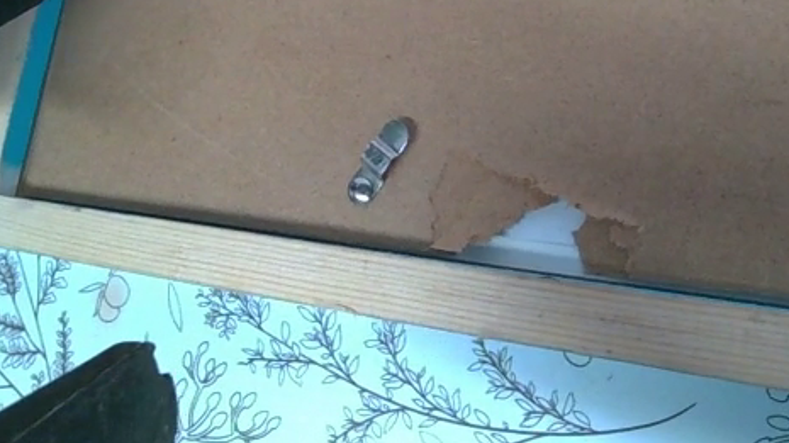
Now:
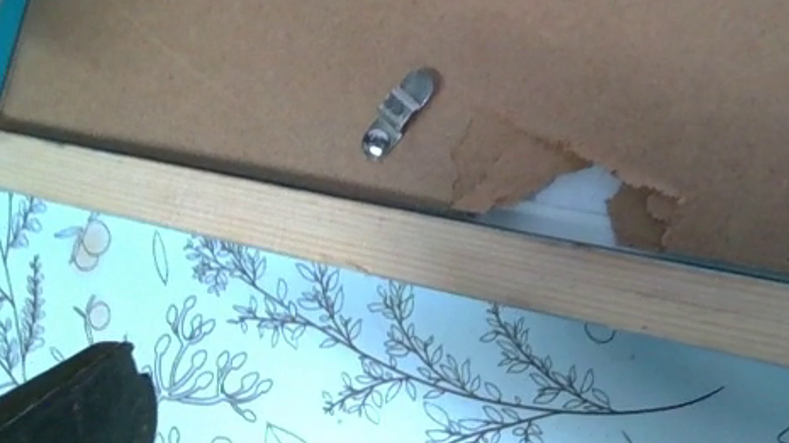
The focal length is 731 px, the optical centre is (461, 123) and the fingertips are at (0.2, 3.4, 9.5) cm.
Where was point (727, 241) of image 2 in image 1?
[685, 265]
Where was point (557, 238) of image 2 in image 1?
[527, 270]
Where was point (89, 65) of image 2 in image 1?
[100, 132]
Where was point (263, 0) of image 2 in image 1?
[253, 63]
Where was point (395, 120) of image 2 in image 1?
[376, 168]
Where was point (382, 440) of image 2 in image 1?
out of view
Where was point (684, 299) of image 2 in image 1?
[644, 323]
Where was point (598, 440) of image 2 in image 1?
out of view
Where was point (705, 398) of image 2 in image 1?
[678, 415]
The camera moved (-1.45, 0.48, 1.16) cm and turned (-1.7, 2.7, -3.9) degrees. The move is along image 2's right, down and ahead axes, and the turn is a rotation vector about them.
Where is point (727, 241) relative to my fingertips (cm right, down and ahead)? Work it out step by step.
Same point in image 1: (685, 265)
Lens distortion: small
Without the rotation = (685, 265) rotated by (1.7, -2.7, 3.9) degrees = (638, 254)
Disparity in x = 638 - 727 = -89 px
Pixels from centre = 638 - 461 = 177 px
Depth = (focal length × move right - pixels from centre × move ahead) / disparity = (731 × (-1.45) - 177 × 1.16) / (-89) = (-1059.95 - 205.32) / (-89) = -1265.27 / (-89) = 14.2 cm
Right of the camera = (x - centre x) × depth / focal length = (727 - 461) × 14.2 / 731 = 5.2 cm
Down from the camera = (y - centre y) × depth / focal length = (241 - 123) × 14.2 / 731 = 2.3 cm
Offset = (right, down, depth) - fingertips = (5.2, 2.3, 14.2) - (0.2, 3.4, 9.5) = (5.0, -1.1, 4.7) cm
Would closing now pinch that exact spot? no
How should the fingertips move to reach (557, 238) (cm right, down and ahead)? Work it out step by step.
Same point in image 1: (527, 270)
Lens distortion: small
Without the rotation = (527, 270) rotated by (1.7, -2.7, 3.9) degrees = (483, 250)
Disparity in x = 483 - 557 = -74 px
Pixels from centre = 483 - 461 = 22 px
Depth = (focal length × move right - pixels from centre × move ahead) / disparity = (731 × (-1.45) - 22 × 1.16) / (-74) = (-1059.95 - 25.52) / (-74) = -1085.47 / (-74) = 14.7 cm
Right of the camera = (x - centre x) × depth / focal length = (557 - 461) × 14.7 / 731 = 1.9 cm
Down from the camera = (y - centre y) × depth / focal length = (238 - 123) × 14.7 / 731 = 2.3 cm
Offset = (right, down, depth) - fingertips = (1.9, 2.3, 14.7) - (0.2, 3.4, 9.5) = (1.7, -1.1, 5.2) cm
Would closing now pinch that exact spot? no
